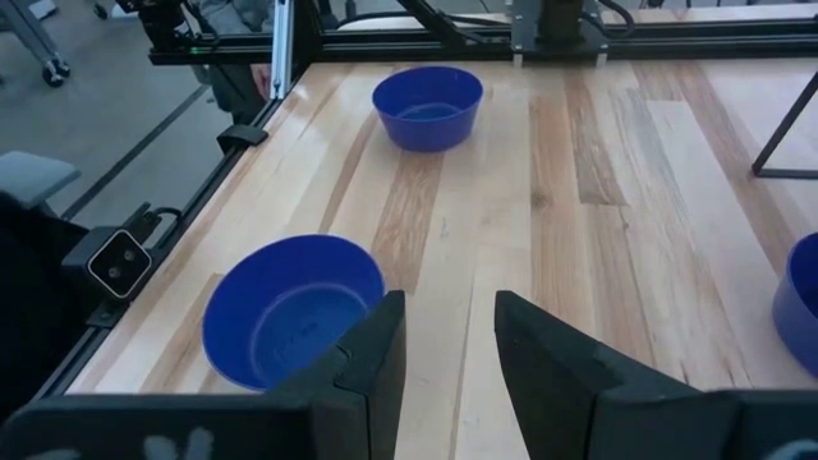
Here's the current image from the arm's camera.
### Could you work out how far sideways the hand has to go to line up with the blue bowl at pixel [302, 289]?
left by 3.7 inches

### After a 10 inches push forward along its pointing axis, is the end effector still shy of the blue bowl at pixel [302, 289]?
no

